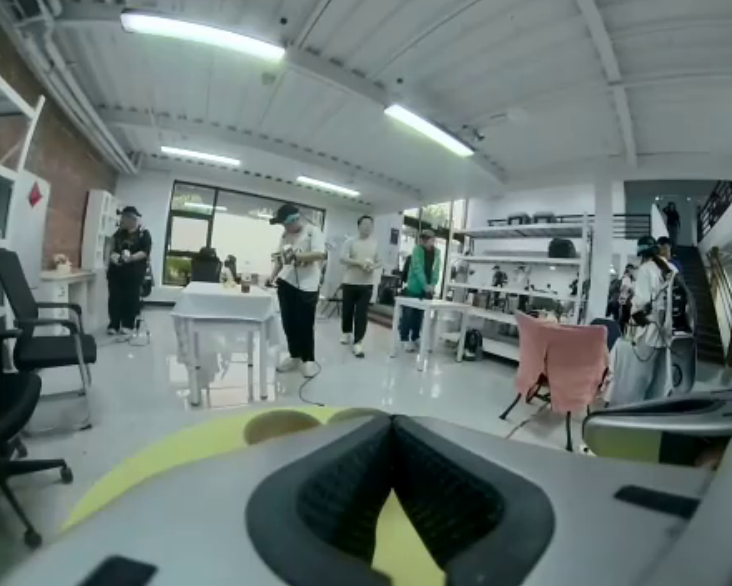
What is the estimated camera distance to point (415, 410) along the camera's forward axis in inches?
73.48

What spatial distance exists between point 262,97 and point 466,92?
2312 millimetres

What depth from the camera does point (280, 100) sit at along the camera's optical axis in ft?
8.33

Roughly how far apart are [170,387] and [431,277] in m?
3.16

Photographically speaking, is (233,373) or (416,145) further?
(416,145)

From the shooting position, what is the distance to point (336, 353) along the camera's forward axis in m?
3.08

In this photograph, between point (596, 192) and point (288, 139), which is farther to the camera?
point (288, 139)

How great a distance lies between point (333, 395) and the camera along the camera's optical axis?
202.0 cm

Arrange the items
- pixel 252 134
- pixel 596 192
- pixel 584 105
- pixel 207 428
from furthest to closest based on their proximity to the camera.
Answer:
1. pixel 252 134
2. pixel 596 192
3. pixel 584 105
4. pixel 207 428

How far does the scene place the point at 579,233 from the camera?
103.33 inches

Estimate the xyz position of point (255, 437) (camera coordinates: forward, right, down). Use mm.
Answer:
(325, -163, 208)

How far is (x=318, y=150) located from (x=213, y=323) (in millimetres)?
3444

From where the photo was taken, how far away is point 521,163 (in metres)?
3.22

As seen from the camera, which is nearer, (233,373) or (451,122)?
(233,373)

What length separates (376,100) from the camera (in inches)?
86.06

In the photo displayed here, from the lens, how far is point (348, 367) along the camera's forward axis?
8.789 feet

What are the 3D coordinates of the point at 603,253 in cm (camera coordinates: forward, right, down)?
(245.9, 307.4, -51.5)

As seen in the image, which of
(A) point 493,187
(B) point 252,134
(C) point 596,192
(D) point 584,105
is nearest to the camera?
(D) point 584,105

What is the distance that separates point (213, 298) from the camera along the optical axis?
1524mm

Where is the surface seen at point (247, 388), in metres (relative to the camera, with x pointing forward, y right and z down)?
(1.953, -1.001, 0.795)

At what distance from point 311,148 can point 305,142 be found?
0.756ft

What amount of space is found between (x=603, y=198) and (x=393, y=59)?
10.160 ft

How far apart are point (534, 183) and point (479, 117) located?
173.4 cm
